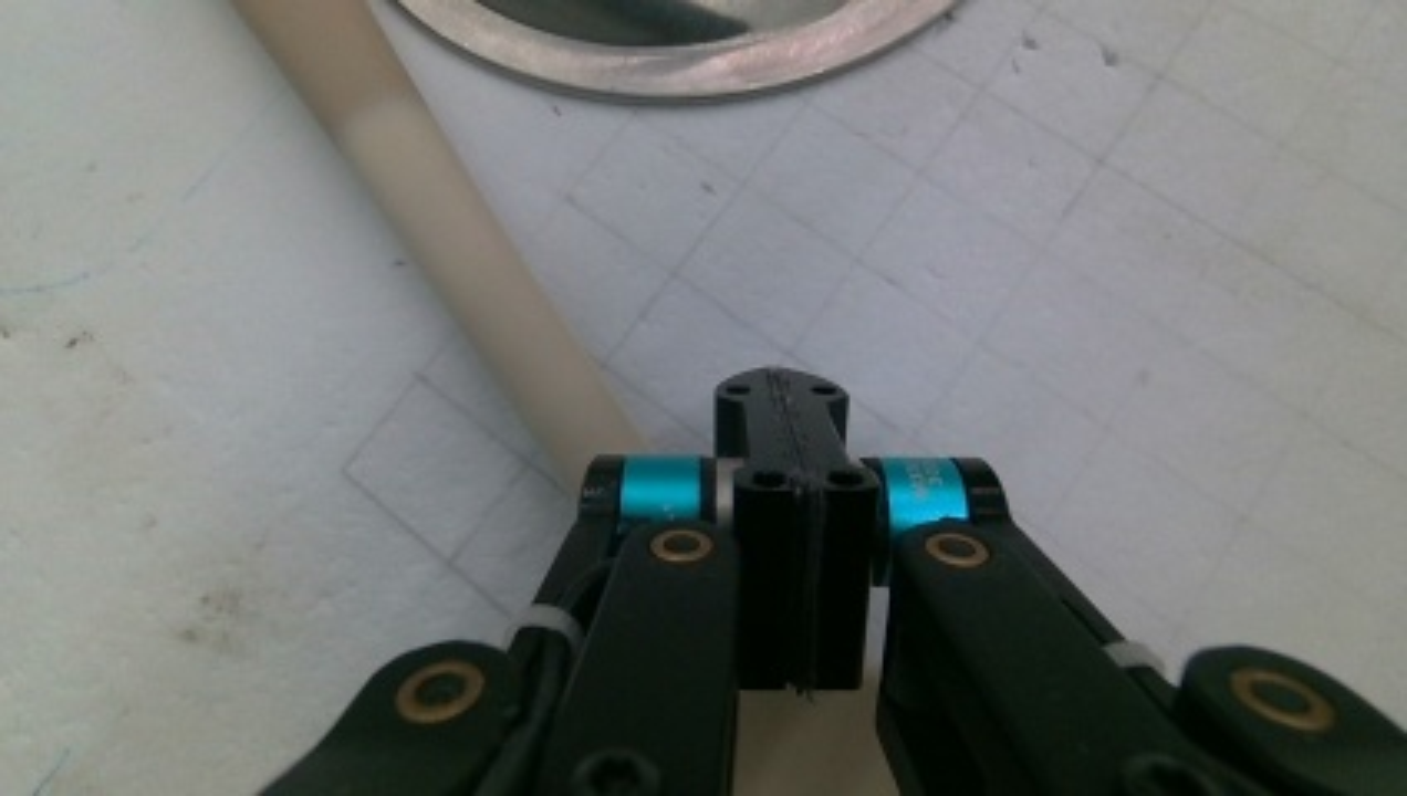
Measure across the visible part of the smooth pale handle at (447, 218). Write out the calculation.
Physical size ≈ 1.5 cm
Edge pixels: (408, 246), (479, 197)
Size in the image = √((479 − 408)² + (246 − 197)²) = 86 px
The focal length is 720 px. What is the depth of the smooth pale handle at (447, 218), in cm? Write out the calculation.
Depth = focal length × physical size ÷ size in the image = 720 × 1.5 ÷ 86 = 12.6 cm
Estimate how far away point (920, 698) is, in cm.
6.8
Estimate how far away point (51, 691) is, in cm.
11.3
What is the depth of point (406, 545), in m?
0.115
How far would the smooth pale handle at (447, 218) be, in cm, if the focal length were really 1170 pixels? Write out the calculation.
Depth = focal length × physical size ÷ size in the image = 1170 × 1.5 ÷ 86 = 20.4 cm
